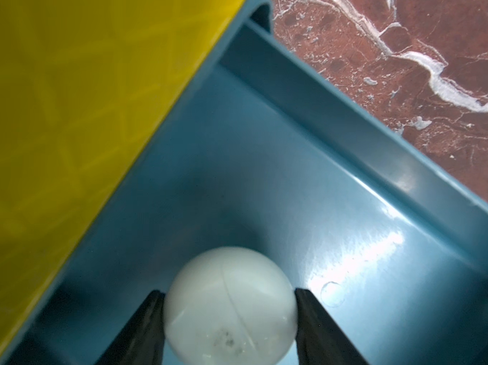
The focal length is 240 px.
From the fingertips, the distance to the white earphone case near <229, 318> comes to 1.2 centimeters.
